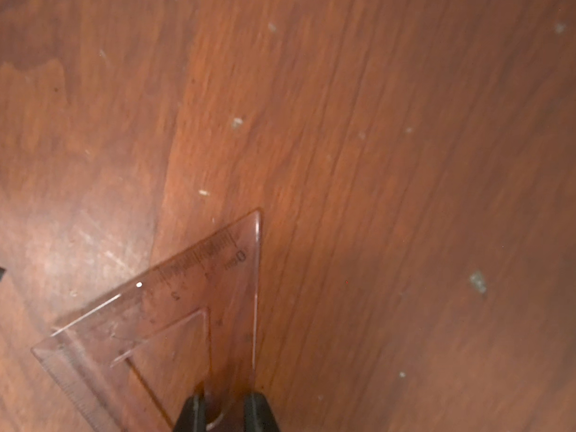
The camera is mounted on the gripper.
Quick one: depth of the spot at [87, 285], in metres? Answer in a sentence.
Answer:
The picture puts the spot at [87, 285] at a depth of 0.077 m.
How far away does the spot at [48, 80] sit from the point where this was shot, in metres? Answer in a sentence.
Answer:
The spot at [48, 80] lies at roughly 0.068 m from the camera.
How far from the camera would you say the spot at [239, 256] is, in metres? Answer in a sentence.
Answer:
In this image, the depth of the spot at [239, 256] is roughly 0.083 m.
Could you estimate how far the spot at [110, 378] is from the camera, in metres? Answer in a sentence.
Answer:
The picture puts the spot at [110, 378] at a depth of 0.082 m.
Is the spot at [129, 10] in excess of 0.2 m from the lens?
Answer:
No
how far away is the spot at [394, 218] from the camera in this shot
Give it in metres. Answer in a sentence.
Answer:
The distance from the camera to the spot at [394, 218] is 0.088 m.
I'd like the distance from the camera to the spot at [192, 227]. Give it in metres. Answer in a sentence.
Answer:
Along the camera's viewing axis, the spot at [192, 227] is 0.079 m out.
